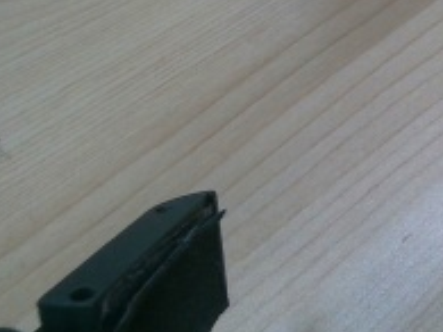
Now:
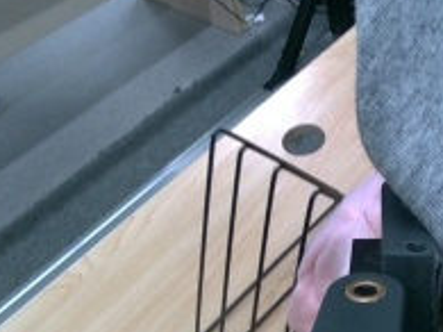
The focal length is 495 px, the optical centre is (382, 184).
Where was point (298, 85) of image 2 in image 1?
out of view
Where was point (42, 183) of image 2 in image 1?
out of view
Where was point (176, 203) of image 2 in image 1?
out of view
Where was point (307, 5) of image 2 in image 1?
out of view
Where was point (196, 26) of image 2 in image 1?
out of view
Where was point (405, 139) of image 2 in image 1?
moved
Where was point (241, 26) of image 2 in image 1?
out of view
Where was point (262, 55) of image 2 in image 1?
out of view
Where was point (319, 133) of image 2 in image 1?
out of view
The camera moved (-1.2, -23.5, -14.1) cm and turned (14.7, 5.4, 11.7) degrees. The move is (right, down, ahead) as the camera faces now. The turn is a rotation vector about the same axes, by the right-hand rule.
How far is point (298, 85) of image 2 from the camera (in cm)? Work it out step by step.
Same point in image 1: out of view, so can't triangulate
Depth by eye ~ 62.3 cm
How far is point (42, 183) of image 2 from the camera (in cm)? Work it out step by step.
Same point in image 1: out of view, so can't triangulate
Depth by eye ~ 133.1 cm
